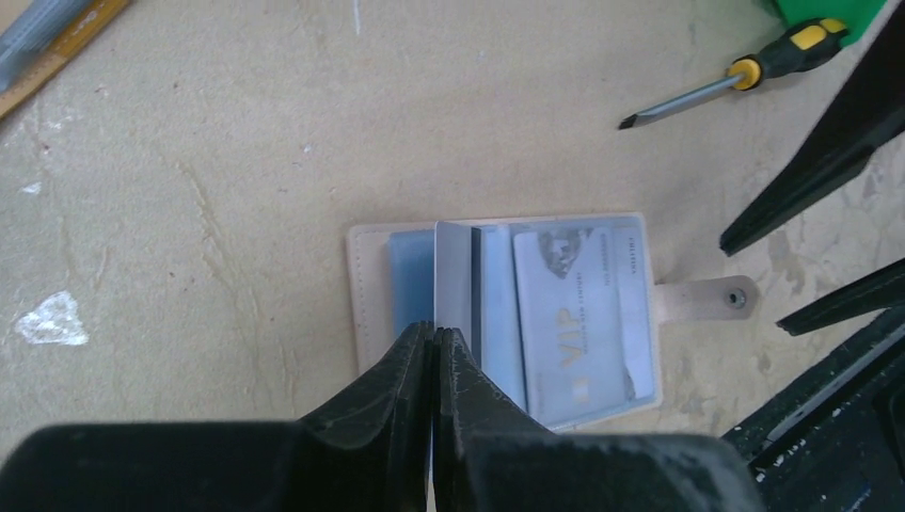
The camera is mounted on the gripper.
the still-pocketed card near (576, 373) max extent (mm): 88
